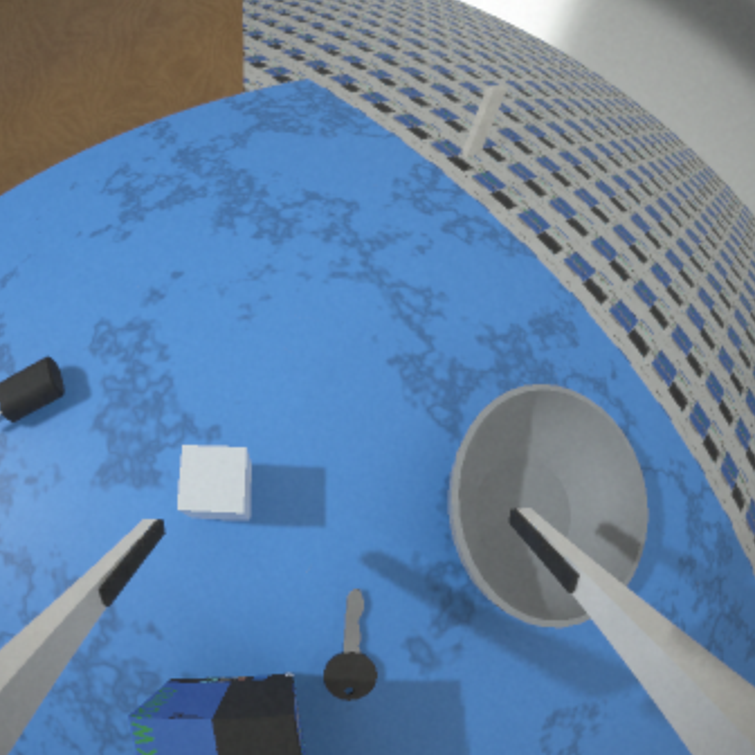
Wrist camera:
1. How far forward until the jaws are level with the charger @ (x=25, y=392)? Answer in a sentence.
The forward offset of the charger @ (x=25, y=392) from the gripper's fingertips along the gripper's pointing direction is 6.3 centimeters.
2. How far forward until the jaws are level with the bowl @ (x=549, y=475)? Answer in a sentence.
The forward offset of the bowl @ (x=549, y=475) from the gripper's fingertips along the gripper's pointing direction is 8.0 centimeters.
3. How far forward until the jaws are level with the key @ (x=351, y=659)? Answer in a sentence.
The forward offset of the key @ (x=351, y=659) from the gripper's fingertips along the gripper's pointing direction is 2.5 centimeters.
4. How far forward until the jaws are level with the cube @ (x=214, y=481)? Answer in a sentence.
The forward offset of the cube @ (x=214, y=481) from the gripper's fingertips along the gripper's pointing direction is 4.2 centimeters.
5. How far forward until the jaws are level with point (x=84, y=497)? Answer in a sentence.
The forward offset of point (x=84, y=497) from the gripper's fingertips along the gripper's pointing direction is 5.4 centimeters.
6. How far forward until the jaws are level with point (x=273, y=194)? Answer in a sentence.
The forward offset of point (x=273, y=194) from the gripper's fingertips along the gripper's pointing direction is 17.7 centimeters.
